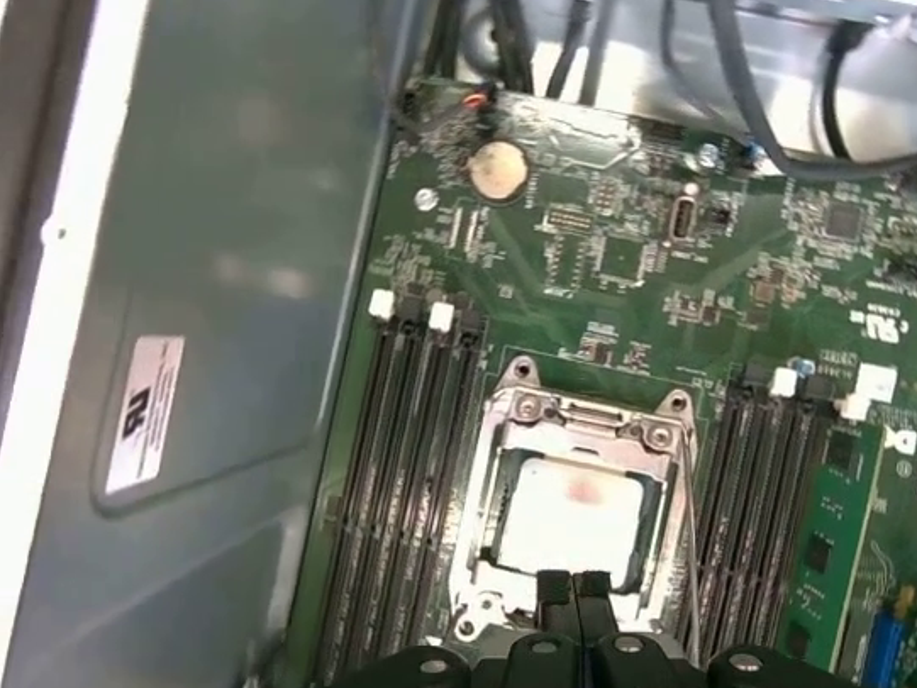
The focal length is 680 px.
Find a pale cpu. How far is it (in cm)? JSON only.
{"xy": [573, 512], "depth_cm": 22.9}
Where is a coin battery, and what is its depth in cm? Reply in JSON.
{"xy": [492, 170], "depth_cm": 23.3}
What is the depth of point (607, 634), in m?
0.119
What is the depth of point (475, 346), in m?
0.233
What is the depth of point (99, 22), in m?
0.091
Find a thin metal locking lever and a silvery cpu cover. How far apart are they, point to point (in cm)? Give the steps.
Thin metal locking lever: at (690, 539), depth ≈ 23.4 cm
Silvery cpu cover: at (585, 426), depth ≈ 23.1 cm
Difference in the image plane ≈ 5.4 cm
Depth difference = 23.4 − 23.1 = 0.3 cm
Distance = √(difference in the image plane² + depth difference²) = √(5.4² + 0.3²) = 5.4 cm
